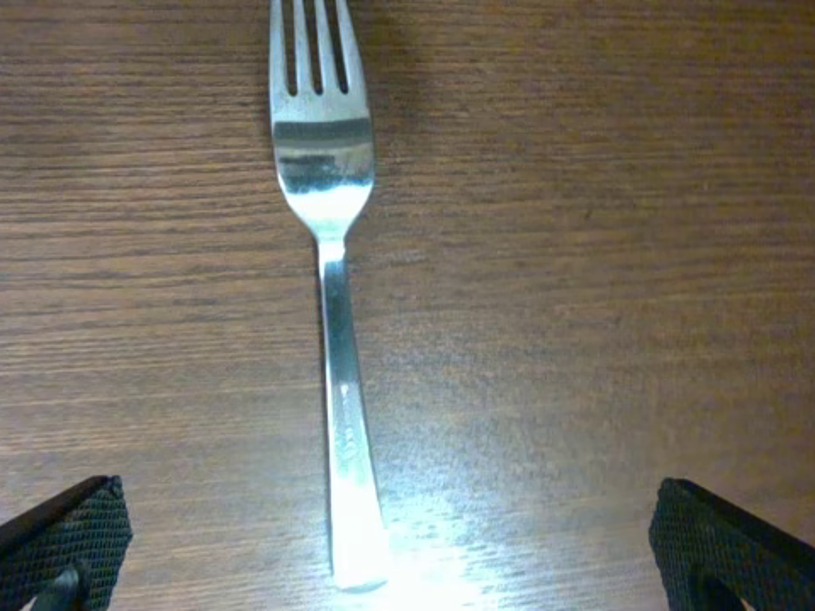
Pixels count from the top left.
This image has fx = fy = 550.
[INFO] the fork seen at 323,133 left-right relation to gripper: left
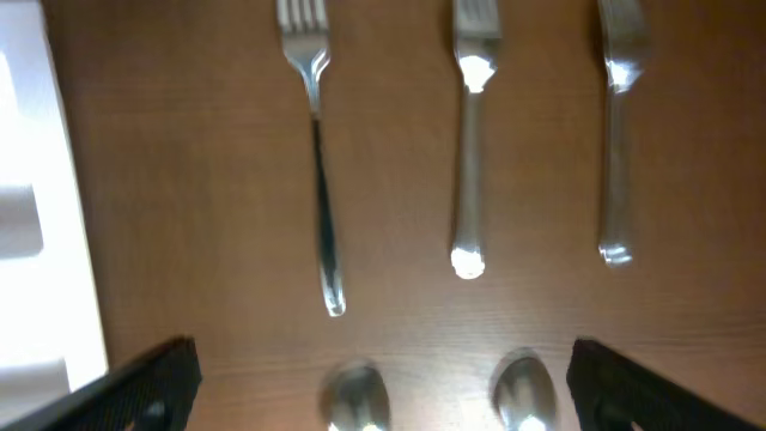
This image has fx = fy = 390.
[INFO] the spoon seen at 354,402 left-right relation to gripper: left
